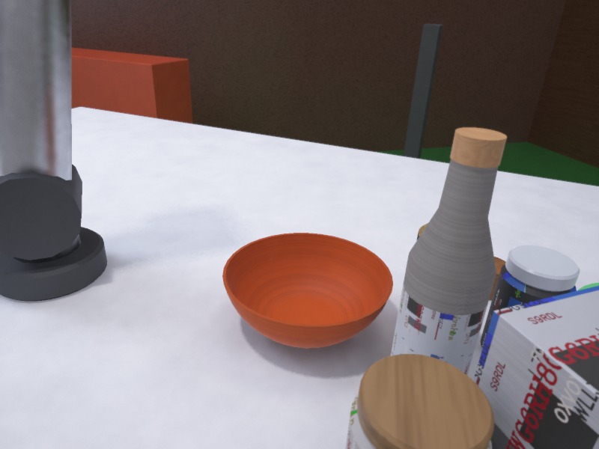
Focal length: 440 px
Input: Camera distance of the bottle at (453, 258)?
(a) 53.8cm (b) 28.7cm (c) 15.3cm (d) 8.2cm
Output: (b) 28.7cm
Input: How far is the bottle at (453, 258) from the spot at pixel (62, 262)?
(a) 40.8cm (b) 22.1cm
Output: (a) 40.8cm
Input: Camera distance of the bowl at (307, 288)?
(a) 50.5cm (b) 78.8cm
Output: (a) 50.5cm
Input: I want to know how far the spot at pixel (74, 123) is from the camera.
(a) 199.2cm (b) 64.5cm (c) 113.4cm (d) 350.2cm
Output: (c) 113.4cm
